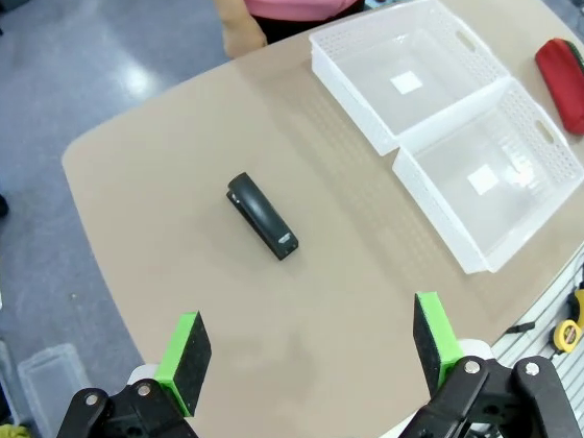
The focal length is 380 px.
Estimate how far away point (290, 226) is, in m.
0.51
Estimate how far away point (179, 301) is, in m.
0.47
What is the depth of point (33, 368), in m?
1.16
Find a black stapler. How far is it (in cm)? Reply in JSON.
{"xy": [262, 217], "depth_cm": 46.0}
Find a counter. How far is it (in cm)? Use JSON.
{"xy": [342, 293], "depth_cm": 47.9}
